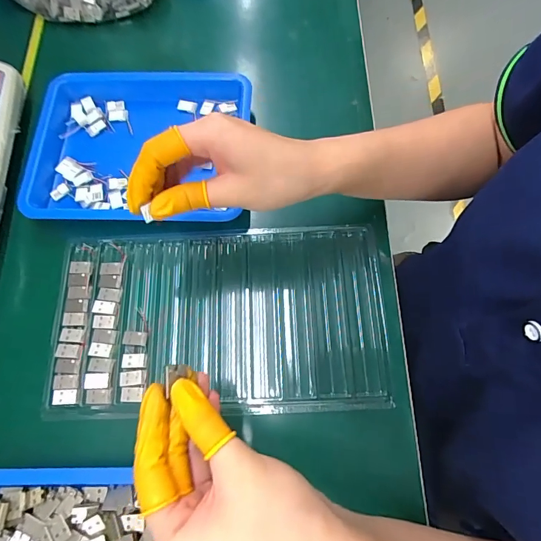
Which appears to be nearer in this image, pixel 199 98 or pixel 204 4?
pixel 199 98

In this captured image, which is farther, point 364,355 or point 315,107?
point 315,107

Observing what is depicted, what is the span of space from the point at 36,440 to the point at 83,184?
238 mm

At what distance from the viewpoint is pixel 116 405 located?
31.4cm

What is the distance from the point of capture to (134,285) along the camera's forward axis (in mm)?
348

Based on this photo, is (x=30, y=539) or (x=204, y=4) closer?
(x=30, y=539)

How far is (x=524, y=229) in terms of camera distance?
20.5cm

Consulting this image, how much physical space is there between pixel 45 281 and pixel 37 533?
0.206m

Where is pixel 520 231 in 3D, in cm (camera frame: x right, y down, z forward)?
(13.7, -2.1, 20.8)

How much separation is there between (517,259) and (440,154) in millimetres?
126

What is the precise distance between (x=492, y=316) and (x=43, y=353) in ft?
1.165

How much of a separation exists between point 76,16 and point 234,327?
0.425 metres

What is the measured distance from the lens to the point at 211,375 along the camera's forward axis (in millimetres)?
322

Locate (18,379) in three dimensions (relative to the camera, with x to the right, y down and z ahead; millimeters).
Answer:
(-221, 95, 330)

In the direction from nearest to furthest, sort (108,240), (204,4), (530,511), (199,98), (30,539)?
(530,511), (30,539), (108,240), (199,98), (204,4)

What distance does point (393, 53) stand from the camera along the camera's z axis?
1344mm

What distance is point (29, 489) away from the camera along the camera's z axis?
28.4 cm

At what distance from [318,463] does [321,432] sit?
24 mm

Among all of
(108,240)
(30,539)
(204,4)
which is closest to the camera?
(30,539)

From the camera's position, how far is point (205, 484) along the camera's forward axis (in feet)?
0.696

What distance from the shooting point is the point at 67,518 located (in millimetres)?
277

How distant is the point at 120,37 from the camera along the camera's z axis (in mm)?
477

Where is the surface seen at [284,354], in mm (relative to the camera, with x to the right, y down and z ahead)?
(13, 75, 335)
